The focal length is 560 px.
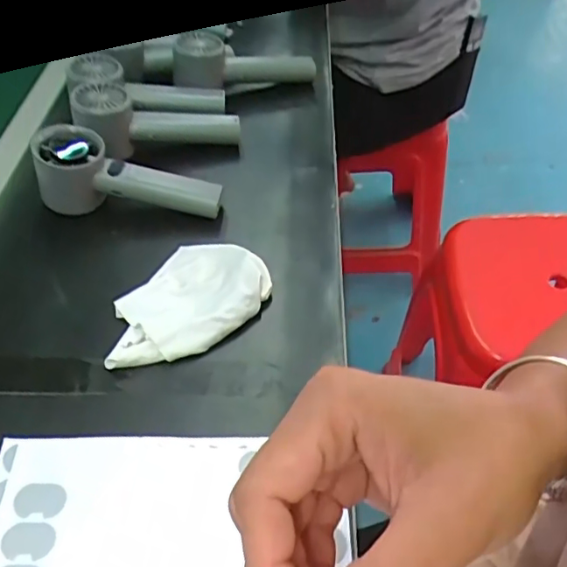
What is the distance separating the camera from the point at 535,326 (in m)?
1.119

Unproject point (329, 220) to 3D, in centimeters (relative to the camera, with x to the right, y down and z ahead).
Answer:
(4.2, -5.8, 51.5)

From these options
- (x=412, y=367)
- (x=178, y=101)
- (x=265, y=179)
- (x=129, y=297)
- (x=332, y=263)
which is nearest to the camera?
(x=129, y=297)

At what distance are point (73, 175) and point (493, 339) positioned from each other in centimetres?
91.6

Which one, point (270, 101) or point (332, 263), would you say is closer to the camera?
point (332, 263)

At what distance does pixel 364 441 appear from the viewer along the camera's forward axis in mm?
165

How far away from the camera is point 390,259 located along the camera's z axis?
137.7 cm

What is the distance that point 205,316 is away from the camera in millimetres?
410

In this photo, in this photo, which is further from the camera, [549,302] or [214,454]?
[549,302]

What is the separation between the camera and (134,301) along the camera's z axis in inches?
16.58

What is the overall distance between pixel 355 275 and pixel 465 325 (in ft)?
1.345

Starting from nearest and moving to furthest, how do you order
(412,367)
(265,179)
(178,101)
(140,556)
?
1. (140,556)
2. (265,179)
3. (178,101)
4. (412,367)

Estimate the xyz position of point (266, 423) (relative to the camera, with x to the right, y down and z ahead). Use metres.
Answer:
(-0.011, 0.092, 0.370)

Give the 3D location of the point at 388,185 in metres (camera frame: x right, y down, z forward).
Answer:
(0.340, -0.317, 1.806)

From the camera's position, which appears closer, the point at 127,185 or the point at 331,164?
the point at 127,185

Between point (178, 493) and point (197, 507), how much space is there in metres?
0.016

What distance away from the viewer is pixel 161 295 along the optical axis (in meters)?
0.428

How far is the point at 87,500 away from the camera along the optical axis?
329 mm

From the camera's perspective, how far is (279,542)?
156mm

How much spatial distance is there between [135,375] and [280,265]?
147 mm

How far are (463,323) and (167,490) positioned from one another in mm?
856

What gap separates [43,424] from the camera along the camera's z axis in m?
0.363

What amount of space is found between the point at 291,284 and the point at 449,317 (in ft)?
2.287
